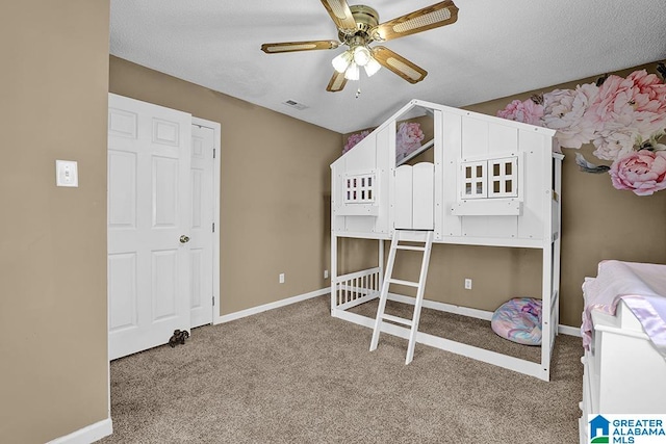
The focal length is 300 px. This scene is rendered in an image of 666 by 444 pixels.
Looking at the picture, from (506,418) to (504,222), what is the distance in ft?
4.25

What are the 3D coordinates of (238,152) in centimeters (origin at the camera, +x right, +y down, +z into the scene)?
(-103, -76, 333)

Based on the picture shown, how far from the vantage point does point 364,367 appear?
89.0 inches

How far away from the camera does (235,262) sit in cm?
332

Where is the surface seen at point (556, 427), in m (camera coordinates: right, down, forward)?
(1.19, 1.09, 1.61)

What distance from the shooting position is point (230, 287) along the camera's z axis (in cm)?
327

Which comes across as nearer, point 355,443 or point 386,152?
point 355,443

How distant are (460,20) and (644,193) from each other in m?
2.12

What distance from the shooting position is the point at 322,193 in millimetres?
4355

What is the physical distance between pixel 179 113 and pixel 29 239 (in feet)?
5.63

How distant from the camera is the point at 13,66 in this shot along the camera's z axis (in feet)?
4.22

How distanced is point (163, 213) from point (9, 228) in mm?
1358

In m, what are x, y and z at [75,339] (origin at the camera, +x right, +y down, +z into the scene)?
(-1.23, 0.56, 1.45)

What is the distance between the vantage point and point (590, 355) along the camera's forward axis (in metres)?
1.43

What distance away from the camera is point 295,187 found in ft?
13.0

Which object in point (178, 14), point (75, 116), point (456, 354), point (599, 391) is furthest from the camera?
point (456, 354)

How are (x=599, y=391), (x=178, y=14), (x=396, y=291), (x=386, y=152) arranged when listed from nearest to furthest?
(x=599, y=391)
(x=178, y=14)
(x=386, y=152)
(x=396, y=291)

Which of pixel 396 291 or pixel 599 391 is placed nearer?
pixel 599 391

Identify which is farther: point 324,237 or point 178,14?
point 324,237

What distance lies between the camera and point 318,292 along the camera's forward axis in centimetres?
426

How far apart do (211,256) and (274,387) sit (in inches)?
62.5

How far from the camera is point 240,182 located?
3352 mm

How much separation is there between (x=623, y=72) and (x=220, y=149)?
3.73 meters
